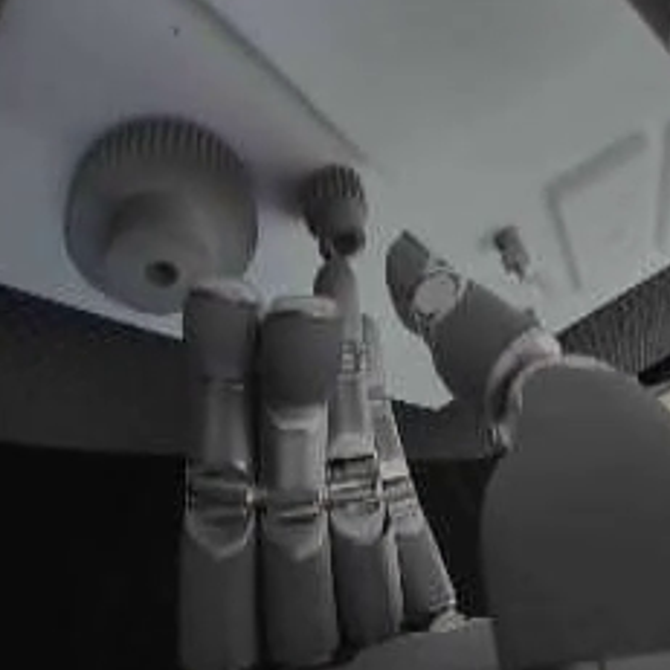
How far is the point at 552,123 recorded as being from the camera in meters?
0.123

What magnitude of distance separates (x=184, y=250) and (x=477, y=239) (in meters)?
0.127

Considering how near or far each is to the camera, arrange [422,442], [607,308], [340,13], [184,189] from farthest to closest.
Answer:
1. [422,442]
2. [607,308]
3. [184,189]
4. [340,13]

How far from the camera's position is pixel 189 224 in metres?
0.110

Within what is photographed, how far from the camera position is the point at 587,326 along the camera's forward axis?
0.310 m

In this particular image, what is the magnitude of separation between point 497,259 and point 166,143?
159 millimetres

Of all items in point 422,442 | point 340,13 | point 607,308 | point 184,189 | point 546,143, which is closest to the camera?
point 340,13

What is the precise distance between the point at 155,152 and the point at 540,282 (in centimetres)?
21.1

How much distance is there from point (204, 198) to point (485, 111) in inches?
3.44

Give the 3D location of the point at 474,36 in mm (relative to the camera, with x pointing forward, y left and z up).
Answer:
(90, -32, 65)

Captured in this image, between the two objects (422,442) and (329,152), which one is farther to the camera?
(422,442)

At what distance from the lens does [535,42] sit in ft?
0.301

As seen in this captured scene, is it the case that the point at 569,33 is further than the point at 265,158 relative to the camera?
No

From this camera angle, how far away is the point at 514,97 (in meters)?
0.109

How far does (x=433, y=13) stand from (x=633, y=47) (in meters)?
0.075

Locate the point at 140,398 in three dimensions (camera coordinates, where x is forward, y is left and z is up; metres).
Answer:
(0.217, 0.113, -0.025)

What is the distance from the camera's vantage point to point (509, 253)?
0.554ft

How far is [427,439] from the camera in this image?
1.507ft

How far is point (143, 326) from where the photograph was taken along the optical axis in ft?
0.560

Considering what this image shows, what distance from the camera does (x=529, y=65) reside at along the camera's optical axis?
9.9 cm

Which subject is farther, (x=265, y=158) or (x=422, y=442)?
(x=422, y=442)

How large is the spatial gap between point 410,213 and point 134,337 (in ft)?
0.427

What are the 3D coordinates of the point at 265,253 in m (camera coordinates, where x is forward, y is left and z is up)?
(0.157, 0.028, 0.026)
